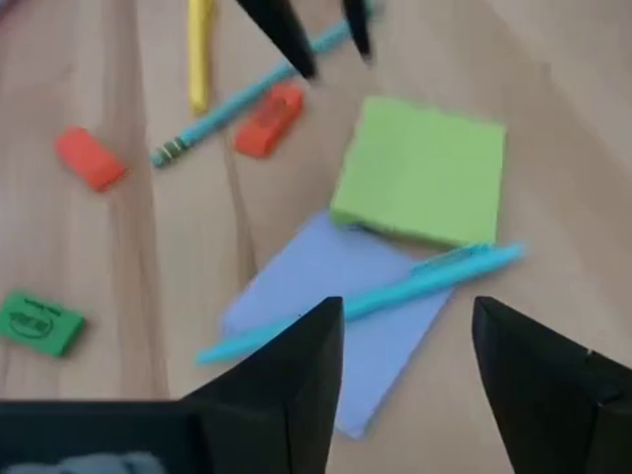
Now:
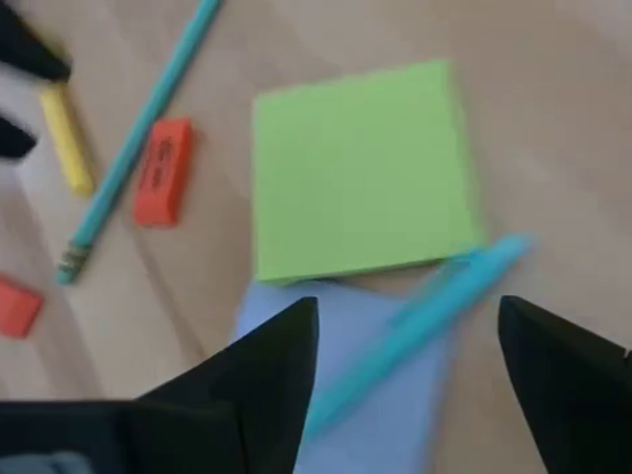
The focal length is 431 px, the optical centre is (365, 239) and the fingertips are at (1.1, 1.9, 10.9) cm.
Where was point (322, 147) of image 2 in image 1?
[406, 147]
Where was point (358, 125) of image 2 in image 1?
[436, 143]
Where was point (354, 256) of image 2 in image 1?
[403, 219]
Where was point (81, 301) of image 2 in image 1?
[163, 183]
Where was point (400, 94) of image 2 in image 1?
[471, 136]
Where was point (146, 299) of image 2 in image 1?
[220, 201]
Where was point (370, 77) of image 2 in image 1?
[454, 118]
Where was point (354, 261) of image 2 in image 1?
[403, 222]
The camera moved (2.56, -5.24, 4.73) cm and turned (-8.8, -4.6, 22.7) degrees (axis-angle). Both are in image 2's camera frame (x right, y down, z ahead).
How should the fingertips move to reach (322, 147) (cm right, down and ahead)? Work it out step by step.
Match in image 1: (406, 147)
Lens distortion: small
Corrected for the turn = (406, 147) rotated by (8.8, 4.6, -22.7) degrees = (389, 59)
Shift in y = 59 - 147 = -88 px
Pixels from centre = 59 - 239 = -180 px
Depth = (focal length * move down - pixels from centre * move ahead) / shift = (431 * (-5.24) - (-180) * 4.73) / (-88) = (-2258.44 - (-851.4)) / (-88) = -1407.04 / (-88) = 16.0 cm
Right of the camera = (x - centre x) * depth / focal length = (322 - 365) * 16.0 / 431 = -1.6 cm
Down from the camera = (y - centre y) * depth / focal length = (147 - 239) * 16.0 / 431 = -3.4 cm
From the fingertips = (right, down, depth) - fingertips = (-1.6, -3.4, 16.0) - (1.1, 1.9, 10.9) = (-2.7, -5.3, 5.1) cm
Between the fingers? no
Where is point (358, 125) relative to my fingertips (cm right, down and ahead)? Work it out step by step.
Match in image 1: (436, 143)
Lens distortion: small
Corrected for the turn = (436, 143) rotated by (8.8, 4.6, -22.7) degrees = (417, 42)
Shift in y = 42 - 125 = -83 px
Pixels from centre = 42 - 239 = -197 px
Depth = (focal length * move down - pixels from centre * move ahead) / shift = (431 * (-5.24) - (-197) * 4.73) / (-83) = (-2258.44 - (-931.81)) / (-83) = -1326.63 / (-83) = 16.0 cm
Right of the camera = (x - centre x) * depth / focal length = (358 - 365) * 16.0 / 431 = -0.3 cm
Down from the camera = (y - centre y) * depth / focal length = (125 - 239) * 16.0 / 431 = -4.2 cm
From the fingertips = (right, down, depth) - fingertips = (-0.3, -4.2, 16.0) - (1.1, 1.9, 10.9) = (-1.4, -6.1, 5.1) cm
Between the fingers? no
